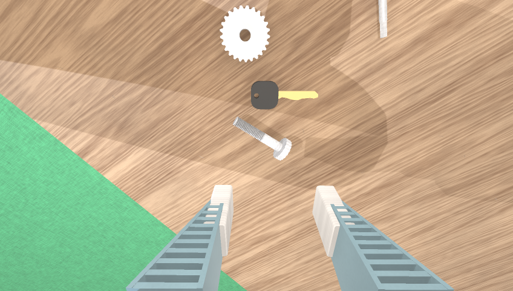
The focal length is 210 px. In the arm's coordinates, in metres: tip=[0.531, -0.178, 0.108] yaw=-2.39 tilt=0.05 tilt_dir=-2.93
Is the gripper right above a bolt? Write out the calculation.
Bolt: at (277, 146)
Going straight down, the gripper lands at: (264, 143)
Error right in the picture: about 0.011 m
Error up in the picture: about -0.002 m
Picture right, in the arm's axes = (cos(yaw), sin(yaw)) = (cos(-2.39), sin(-2.39)) = (-0.731, -0.683)
Picture up, in the arm's axes = (-sin(yaw), cos(yaw)) = (0.683, -0.731)
Move = error right * picture right + error up * picture up = 0.011 * (-0.731, -0.683) + (-0.002) * (0.683, -0.731) = (-0.009, -0.006) m
Goal = tip + move = (0.531, -0.178) + (-0.009, -0.006) = (0.522, -0.184) m
Length of the move = sqrt((-0.009)^2 + (-0.006)^2) = 0.011 m
Lined up (within 0.02 m)? 0.011 < 0.02, so yes
